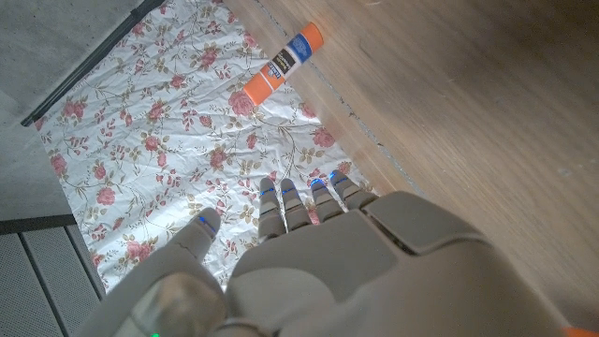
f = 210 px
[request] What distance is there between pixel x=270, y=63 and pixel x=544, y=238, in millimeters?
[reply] About 276 mm.
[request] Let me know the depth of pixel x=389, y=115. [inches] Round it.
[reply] 9 in from the camera.
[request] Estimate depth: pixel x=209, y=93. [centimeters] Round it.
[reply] Close to 67 cm.
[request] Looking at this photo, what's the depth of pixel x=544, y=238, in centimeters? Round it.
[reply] Around 15 cm.
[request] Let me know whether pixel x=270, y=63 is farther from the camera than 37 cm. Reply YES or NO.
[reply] NO.
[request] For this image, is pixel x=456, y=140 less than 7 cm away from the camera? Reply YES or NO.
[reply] NO.
